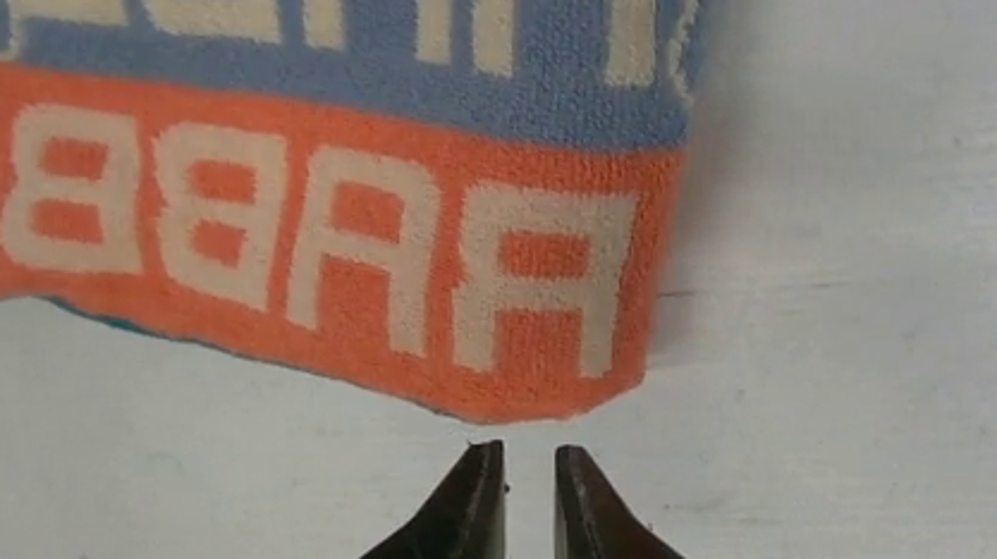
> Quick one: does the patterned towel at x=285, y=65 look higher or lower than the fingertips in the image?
Higher.
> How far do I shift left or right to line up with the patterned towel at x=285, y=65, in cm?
5.0 centimetres left.
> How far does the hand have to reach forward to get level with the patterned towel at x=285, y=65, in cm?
8.8 centimetres.
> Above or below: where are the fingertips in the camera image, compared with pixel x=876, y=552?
Above.
